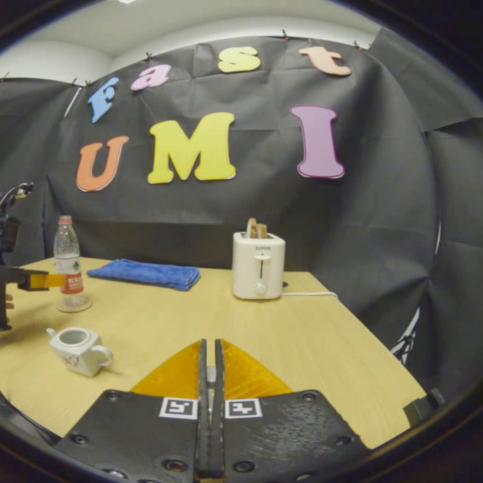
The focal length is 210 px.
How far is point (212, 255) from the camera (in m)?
0.731
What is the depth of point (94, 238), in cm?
84.2
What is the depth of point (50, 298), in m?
0.412
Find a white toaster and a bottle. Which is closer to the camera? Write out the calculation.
White toaster: at (257, 252), depth ~ 46.7 cm
Bottle: at (67, 247), depth ~ 36.8 cm
Comparison: 36.8 < 46.7
Closer to the camera: bottle
